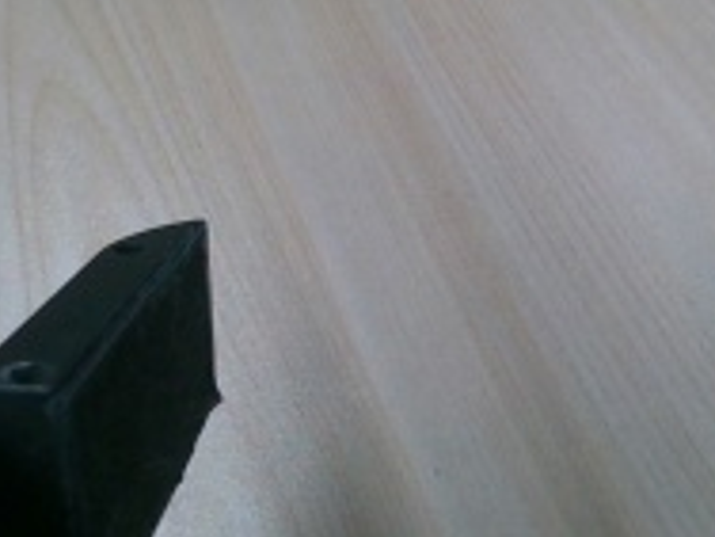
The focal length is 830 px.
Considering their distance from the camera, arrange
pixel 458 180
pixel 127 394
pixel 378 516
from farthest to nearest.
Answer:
pixel 458 180 → pixel 378 516 → pixel 127 394

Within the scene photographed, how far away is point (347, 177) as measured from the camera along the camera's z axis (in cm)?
16.3

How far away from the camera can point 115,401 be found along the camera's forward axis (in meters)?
0.08

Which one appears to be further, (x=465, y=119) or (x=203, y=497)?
(x=465, y=119)

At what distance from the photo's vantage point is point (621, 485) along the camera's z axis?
13.2cm

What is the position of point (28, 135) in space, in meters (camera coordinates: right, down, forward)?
(-0.067, -0.027, 0.173)

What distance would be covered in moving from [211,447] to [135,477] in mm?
61

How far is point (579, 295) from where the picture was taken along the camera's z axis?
0.15 meters

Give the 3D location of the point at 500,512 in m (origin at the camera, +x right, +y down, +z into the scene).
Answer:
(0.023, 0.038, 0.132)

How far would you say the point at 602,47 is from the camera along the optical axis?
0.17 m

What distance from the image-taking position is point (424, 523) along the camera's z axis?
0.435ft

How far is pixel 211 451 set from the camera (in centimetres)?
14.1

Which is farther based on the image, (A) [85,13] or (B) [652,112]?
(A) [85,13]

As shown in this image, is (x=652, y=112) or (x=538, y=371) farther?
(x=652, y=112)

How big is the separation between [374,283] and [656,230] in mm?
54

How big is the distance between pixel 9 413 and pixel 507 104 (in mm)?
124

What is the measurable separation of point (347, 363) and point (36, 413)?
0.269ft

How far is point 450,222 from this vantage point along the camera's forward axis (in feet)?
0.51

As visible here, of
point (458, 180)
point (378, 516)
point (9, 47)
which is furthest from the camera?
point (9, 47)

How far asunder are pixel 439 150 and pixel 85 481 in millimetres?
109

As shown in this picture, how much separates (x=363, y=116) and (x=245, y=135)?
2.4cm

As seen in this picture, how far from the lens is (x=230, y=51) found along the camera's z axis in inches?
7.06

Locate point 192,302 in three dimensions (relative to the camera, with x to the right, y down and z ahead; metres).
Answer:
(-0.018, 0.004, 0.096)
